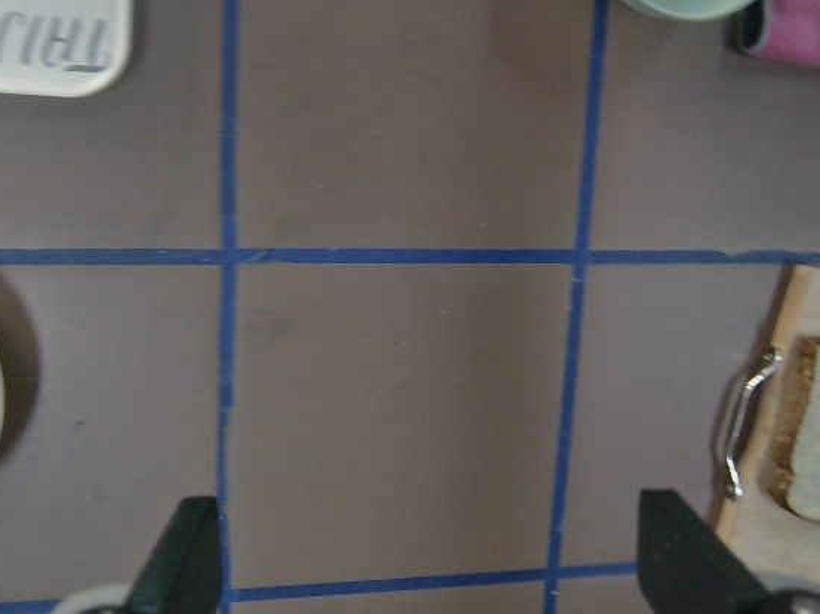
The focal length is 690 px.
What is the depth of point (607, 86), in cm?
45.7
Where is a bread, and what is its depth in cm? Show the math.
Location: (805, 484)
Endpoints: (806, 338), (806, 518)
Size in the image = 518 - 338 = 180 px
Real size: about 13.4 cm
Distance from the camera = focal length * real size / size in the image = 690 * 13.4 / 180 = 51.4 cm
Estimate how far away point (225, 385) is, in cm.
45.6
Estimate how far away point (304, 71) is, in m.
0.431
